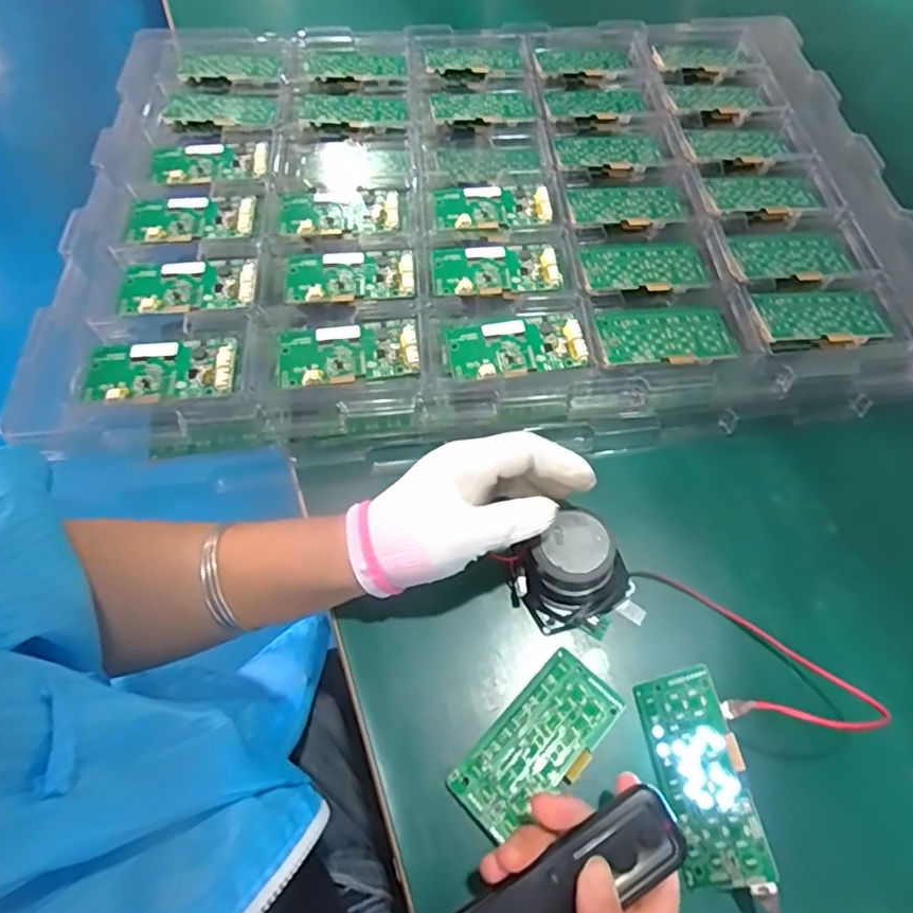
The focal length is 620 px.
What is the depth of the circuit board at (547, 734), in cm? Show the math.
Opposite edges: (600, 677), (474, 820)
Actual size ~ 10.2 cm
Size in pixels = sqrt((600 - 474)**2 + (820 - 677)**2) = 191 px
Depth = focal length * actual size / size in pixels = 620 * 10.2 / 191 = 33.1 cm
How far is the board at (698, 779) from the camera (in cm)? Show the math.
Opposite edges: (667, 675), (735, 889)
Actual size ~ 11.5 cm
Size in pixels = sqrt((735 - 667)**2 + (889 - 675)**2) = 225 px
Depth = focal length * actual size / size in pixels = 620 * 11.5 / 225 = 31.7 cm
